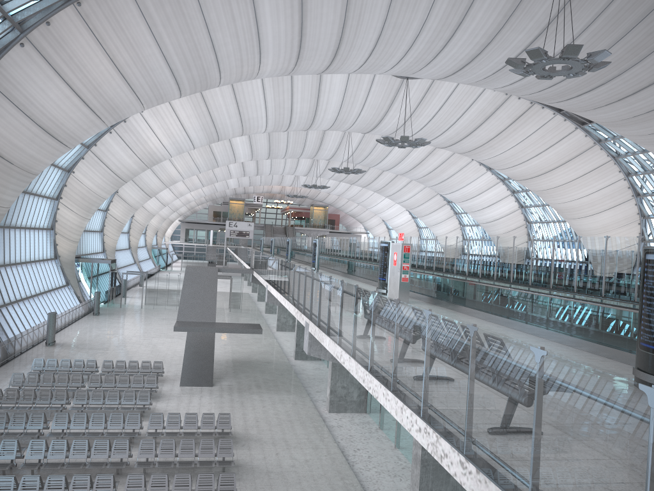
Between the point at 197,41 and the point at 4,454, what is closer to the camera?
the point at 4,454

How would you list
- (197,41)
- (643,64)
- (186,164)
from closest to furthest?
(197,41), (643,64), (186,164)

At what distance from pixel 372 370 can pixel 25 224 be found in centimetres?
3524

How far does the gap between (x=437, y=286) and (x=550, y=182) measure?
38.4 m

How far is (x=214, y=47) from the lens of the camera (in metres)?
25.9

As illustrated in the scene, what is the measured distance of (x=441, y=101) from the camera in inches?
1751

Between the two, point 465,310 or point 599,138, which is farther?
point 599,138

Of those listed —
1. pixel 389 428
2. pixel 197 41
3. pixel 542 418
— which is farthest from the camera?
pixel 197 41

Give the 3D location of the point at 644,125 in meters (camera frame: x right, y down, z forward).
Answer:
(19.34, -7.30, 34.54)

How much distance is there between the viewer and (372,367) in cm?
731

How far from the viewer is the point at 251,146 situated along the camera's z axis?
62.0m

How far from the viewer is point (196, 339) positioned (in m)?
28.7

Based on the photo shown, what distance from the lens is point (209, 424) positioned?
18904mm

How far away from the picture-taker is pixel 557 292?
1346 cm

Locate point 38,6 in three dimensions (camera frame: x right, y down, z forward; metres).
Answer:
(-10.56, -8.72, 20.69)

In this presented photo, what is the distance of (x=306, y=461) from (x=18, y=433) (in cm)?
864

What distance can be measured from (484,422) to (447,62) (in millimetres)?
29445

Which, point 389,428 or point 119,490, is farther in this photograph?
point 389,428

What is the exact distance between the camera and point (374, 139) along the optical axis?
62473mm

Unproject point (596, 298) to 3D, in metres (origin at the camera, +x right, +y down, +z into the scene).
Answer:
(5.75, 1.12, 12.06)

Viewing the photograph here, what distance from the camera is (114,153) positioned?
1647 inches

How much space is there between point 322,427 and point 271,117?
30.2m

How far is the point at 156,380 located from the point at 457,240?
13.1 m
